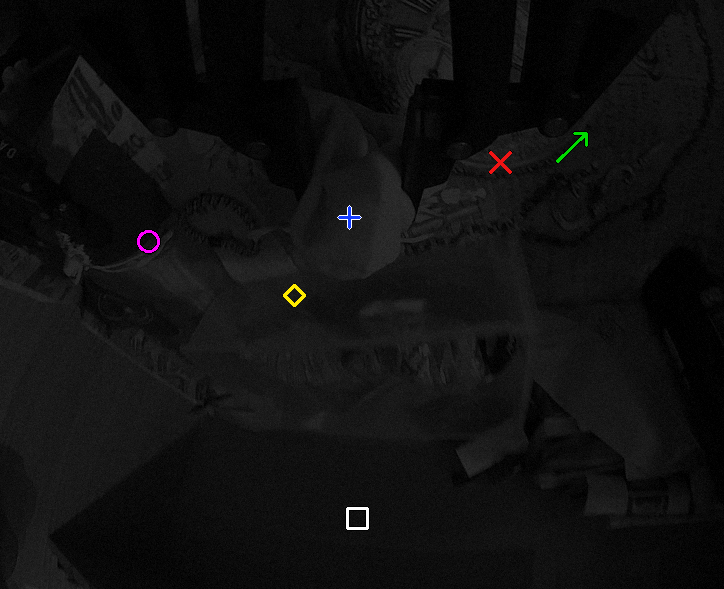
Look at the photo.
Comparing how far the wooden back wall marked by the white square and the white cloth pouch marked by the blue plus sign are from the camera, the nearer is the white cloth pouch.
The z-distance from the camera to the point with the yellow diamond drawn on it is 9.0 inches.
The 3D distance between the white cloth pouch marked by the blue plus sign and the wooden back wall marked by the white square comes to 15.1 inches.
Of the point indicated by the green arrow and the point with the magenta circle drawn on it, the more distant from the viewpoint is the point with the magenta circle drawn on it.
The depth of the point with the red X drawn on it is 6.2 inches.
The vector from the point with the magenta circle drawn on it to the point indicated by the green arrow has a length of 10.5 inches.
